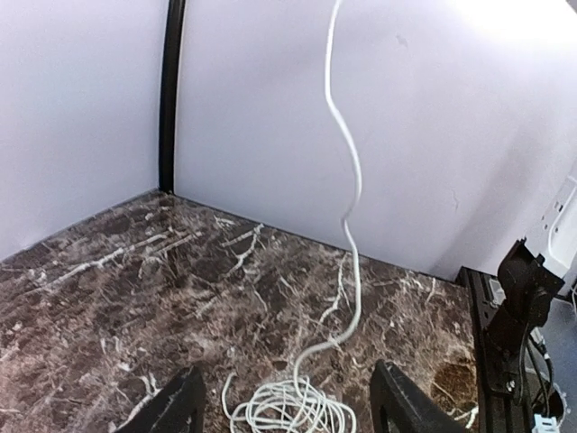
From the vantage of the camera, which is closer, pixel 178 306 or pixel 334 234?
pixel 178 306

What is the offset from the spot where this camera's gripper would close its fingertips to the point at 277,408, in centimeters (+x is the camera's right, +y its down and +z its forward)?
(-0.6, 13.0, 17.0)

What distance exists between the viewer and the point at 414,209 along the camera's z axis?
1.819 ft

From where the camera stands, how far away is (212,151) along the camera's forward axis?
69.6 cm

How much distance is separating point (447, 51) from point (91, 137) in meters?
0.688

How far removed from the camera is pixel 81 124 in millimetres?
495

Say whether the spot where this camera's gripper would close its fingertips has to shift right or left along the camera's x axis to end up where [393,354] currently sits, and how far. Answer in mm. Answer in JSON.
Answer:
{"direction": "right", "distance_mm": 136}

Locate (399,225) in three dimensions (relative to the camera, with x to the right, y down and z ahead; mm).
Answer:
(232, 14, 577)

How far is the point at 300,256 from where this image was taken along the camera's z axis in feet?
1.711

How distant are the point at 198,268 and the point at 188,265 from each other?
0.017 metres

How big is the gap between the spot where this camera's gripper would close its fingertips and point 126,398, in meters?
0.245

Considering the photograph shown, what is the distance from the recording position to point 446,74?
44.5 cm

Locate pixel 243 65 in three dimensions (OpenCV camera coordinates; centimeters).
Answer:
(-7.8, -31.8, 59.1)

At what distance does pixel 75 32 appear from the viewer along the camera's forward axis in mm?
404

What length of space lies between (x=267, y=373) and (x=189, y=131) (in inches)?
23.12

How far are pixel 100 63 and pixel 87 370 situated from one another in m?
0.537

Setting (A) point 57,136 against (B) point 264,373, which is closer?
(B) point 264,373

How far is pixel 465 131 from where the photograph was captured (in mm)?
465

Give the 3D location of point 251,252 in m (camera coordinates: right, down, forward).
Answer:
(-0.049, 0.057, 0.514)

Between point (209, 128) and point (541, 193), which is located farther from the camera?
point (209, 128)

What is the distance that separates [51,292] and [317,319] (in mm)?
371

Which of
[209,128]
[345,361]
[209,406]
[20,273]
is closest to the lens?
[209,406]

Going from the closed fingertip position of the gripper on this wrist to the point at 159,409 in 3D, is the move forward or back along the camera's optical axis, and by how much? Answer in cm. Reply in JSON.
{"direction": "back", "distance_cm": 2.6}

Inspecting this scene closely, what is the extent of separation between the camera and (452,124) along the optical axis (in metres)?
0.471

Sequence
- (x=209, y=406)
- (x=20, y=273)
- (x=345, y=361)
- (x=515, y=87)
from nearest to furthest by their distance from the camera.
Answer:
(x=209, y=406) < (x=345, y=361) < (x=20, y=273) < (x=515, y=87)

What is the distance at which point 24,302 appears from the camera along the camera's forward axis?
0.309 m

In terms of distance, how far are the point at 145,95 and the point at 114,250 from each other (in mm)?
376
